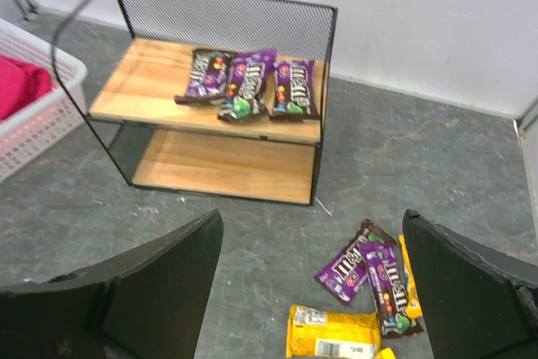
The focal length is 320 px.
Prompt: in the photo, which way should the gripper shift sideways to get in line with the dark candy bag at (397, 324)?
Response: right

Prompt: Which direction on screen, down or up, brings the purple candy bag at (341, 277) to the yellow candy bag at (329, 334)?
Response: down

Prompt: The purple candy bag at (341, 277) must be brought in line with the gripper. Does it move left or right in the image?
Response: left

